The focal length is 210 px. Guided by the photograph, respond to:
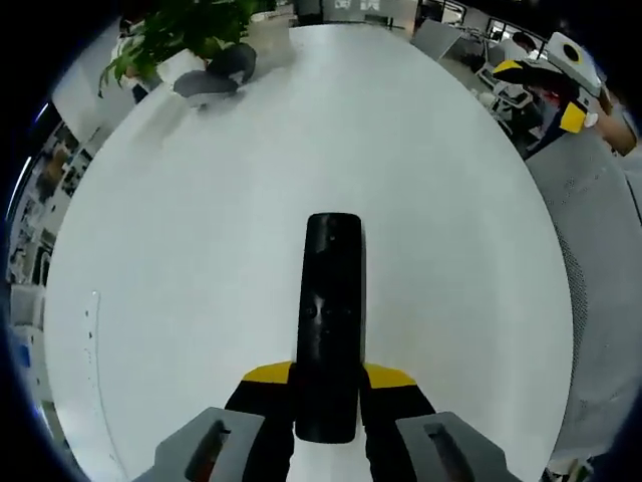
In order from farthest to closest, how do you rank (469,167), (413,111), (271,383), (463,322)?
(413,111) → (469,167) → (463,322) → (271,383)

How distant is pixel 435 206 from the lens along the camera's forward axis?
0.161 metres

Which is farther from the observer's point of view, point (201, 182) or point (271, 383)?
point (201, 182)

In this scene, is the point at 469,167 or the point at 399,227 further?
the point at 469,167

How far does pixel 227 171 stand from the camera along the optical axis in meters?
0.181

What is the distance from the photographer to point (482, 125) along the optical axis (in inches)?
8.41

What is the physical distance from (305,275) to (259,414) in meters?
0.081

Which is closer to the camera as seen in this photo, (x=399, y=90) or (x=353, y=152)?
(x=353, y=152)

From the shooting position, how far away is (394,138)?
19.1cm

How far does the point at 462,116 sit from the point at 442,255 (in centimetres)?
24.4

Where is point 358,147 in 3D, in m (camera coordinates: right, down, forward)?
(0.025, -0.109, 0.185)

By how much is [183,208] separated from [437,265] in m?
0.235

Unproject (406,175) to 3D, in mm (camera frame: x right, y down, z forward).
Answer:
(66, -75, 172)

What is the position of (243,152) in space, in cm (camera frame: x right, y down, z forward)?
(-9.5, -11.3, 19.0)

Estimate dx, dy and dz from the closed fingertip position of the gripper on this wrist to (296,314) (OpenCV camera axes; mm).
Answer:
(-21, -14, 11)

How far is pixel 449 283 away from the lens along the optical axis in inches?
5.47

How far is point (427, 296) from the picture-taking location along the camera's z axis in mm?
136

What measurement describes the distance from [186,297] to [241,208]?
0.088 metres

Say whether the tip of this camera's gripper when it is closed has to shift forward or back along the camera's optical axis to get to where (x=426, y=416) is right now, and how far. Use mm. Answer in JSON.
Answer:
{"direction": "back", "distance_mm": 68}

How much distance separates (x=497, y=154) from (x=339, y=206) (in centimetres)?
23.3

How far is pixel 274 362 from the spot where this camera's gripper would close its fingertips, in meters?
0.040

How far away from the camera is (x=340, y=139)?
0.190 meters

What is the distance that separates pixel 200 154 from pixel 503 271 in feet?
1.118

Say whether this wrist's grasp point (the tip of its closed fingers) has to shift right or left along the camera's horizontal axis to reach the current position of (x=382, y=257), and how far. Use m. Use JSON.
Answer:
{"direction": "right", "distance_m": 0.038}

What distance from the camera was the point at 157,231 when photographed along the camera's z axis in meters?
0.162

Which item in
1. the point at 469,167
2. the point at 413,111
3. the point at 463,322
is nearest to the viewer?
the point at 463,322

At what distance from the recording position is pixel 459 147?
0.190 m
